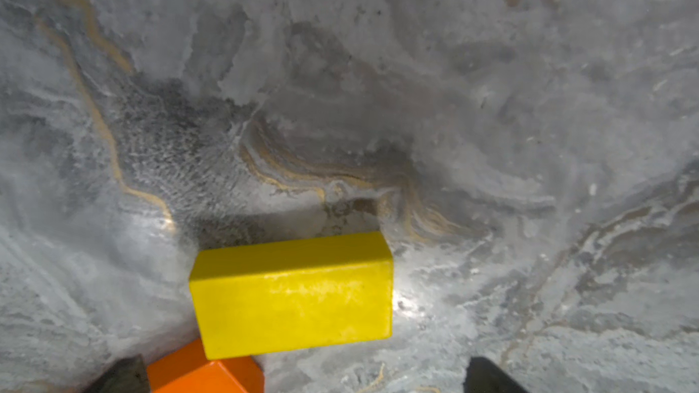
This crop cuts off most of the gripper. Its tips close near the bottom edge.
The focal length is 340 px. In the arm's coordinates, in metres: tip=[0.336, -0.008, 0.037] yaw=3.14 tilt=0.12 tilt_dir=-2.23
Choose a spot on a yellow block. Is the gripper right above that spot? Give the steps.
Yellow block: pixel (304, 293)
Going straight down, the gripper lands at: (302, 343)
Gap right in the image ≈ 0.000 m
Gap up in the image ≈ 0.018 m
Image right, in the arm's axes = (cos(yaw), sin(yaw)) = (cos(3.14), sin(3.14)) = (-1.000, 0.002)
Image up, in the arm's axes = (-sin(yaw), cos(yaw)) = (-0.002, -1.000)
Move = gap right * image right + gap up * image up = 0.000 * (-1.000, 0.002) + 0.018 * (-0.002, -1.000) = (0.000, -0.018) m
Goal = tip + move = (0.336, -0.008) + (0.000, -0.018) = (0.336, -0.026) m
Length of the move = sqrt(0.000^2 + (-0.018)^2) = 0.018 m
Lined up (within 0.02 m)? 0.018 < 0.02, so yes
